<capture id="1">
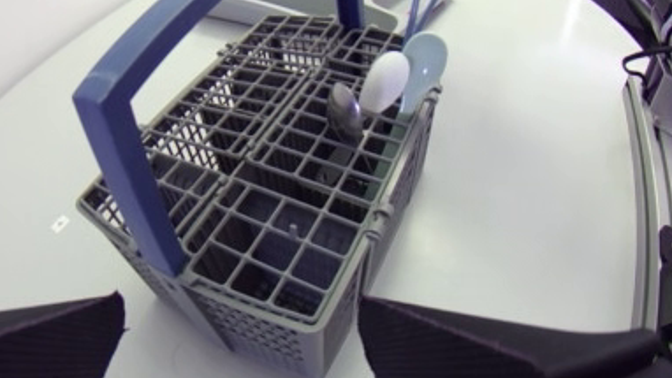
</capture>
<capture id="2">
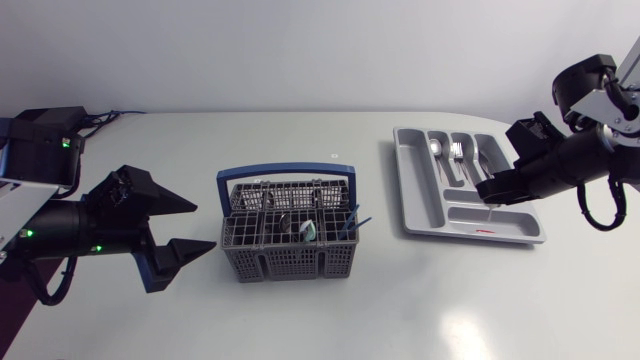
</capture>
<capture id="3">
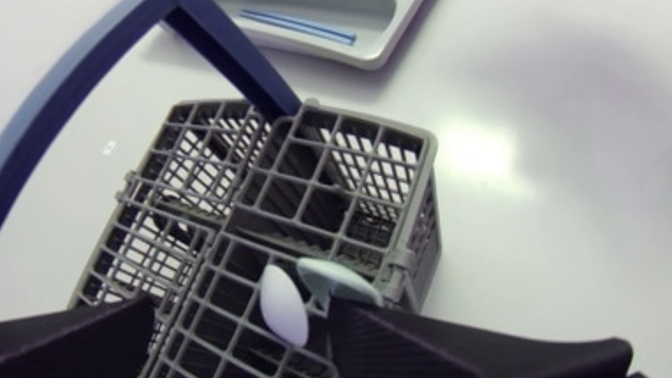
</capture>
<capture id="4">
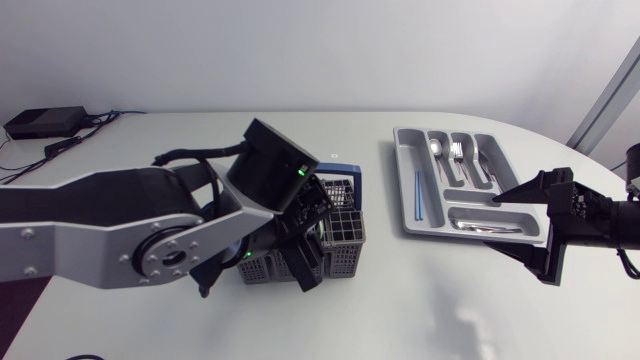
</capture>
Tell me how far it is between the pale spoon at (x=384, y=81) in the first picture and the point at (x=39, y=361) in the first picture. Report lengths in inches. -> 7.6 inches
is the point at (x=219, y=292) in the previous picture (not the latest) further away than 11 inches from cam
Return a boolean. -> false
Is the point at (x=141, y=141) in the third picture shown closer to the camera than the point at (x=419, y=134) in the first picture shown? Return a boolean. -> false
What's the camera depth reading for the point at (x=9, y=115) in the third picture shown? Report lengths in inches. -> 19.2 inches
